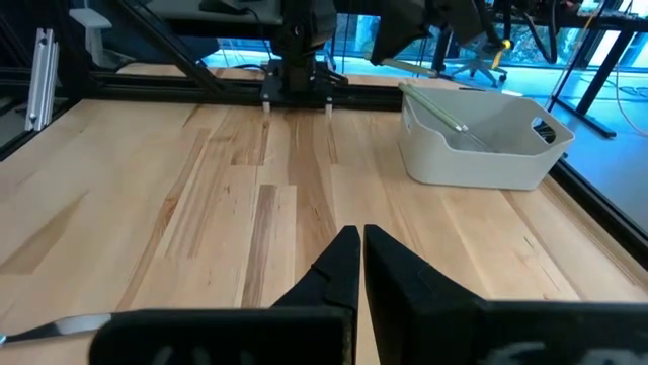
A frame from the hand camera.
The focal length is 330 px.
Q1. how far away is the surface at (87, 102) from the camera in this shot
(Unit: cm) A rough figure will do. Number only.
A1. 54

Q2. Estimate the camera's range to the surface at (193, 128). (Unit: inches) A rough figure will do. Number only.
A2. 20

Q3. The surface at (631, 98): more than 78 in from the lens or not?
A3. Yes

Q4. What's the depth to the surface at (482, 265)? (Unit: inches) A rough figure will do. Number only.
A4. 13

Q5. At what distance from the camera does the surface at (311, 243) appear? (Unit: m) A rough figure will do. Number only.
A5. 0.33

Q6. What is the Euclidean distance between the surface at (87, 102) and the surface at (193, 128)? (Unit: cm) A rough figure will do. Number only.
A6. 20

